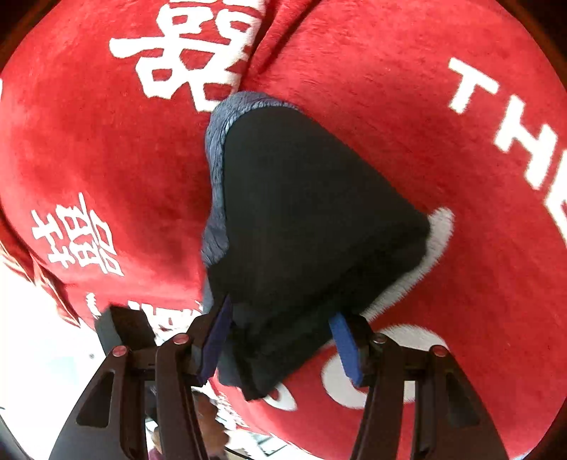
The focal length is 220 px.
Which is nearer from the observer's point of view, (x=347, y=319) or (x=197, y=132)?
(x=347, y=319)

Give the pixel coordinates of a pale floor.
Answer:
(35, 354)

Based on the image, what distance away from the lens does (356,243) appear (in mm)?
86

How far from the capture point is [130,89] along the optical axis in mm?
137

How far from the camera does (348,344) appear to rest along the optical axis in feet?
0.269

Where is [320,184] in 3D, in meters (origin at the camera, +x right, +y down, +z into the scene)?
(0.020, -0.028, 0.097)

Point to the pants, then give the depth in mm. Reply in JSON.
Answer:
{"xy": [305, 212], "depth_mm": 104}

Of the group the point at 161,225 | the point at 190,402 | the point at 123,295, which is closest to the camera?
the point at 190,402

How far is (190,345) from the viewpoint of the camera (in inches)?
2.98

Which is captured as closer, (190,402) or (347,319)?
(190,402)

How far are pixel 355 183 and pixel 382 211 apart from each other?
19mm

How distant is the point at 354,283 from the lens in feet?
0.329

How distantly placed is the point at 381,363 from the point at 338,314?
0.045 metres

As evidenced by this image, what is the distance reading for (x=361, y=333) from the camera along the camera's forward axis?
84mm

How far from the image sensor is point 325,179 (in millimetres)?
96

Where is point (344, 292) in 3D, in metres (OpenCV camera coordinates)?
(0.034, 0.024, 0.104)

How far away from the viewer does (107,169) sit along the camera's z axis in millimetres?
197

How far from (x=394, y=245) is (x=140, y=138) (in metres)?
0.253

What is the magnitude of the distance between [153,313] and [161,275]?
0.884 feet
